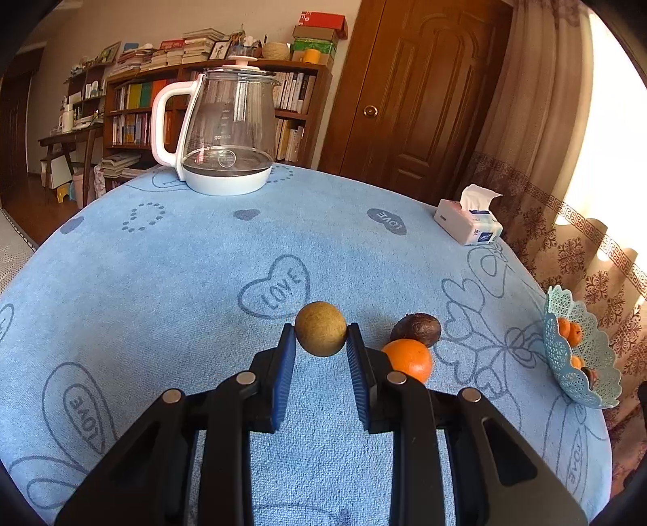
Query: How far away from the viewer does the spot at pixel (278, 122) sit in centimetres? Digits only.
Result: 108.1
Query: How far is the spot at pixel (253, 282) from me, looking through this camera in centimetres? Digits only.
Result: 21.3
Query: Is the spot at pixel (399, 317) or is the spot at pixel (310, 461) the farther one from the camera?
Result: spot at pixel (399, 317)
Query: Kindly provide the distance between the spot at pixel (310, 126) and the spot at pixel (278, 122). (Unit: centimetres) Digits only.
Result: 16.4
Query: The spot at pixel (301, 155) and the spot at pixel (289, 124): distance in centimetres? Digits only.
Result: 17.5
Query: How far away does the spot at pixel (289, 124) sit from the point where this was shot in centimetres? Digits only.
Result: 106.9
